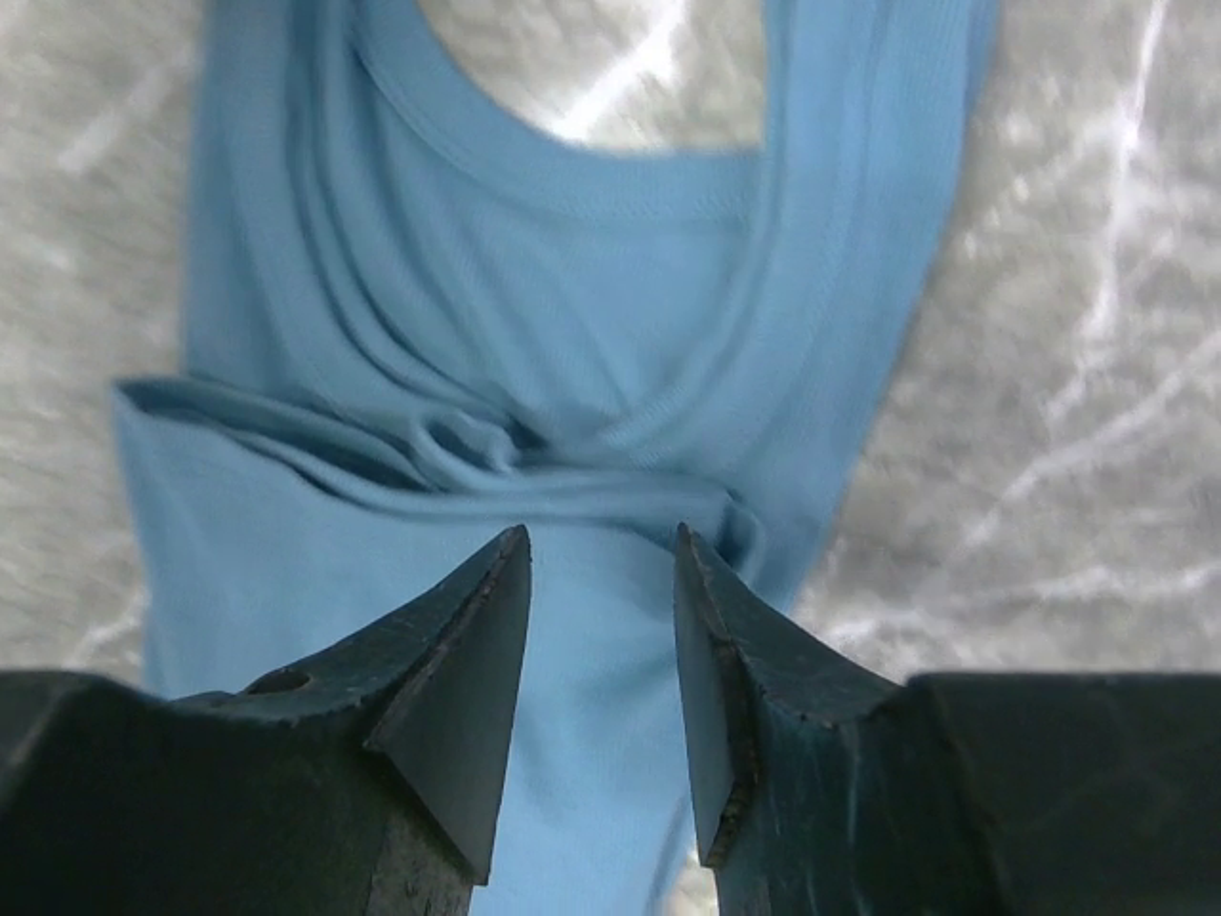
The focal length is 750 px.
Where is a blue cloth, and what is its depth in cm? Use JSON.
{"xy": [464, 325], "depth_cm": 20.3}
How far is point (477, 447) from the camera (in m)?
0.203
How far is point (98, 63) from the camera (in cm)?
21.0
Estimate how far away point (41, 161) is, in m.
0.219
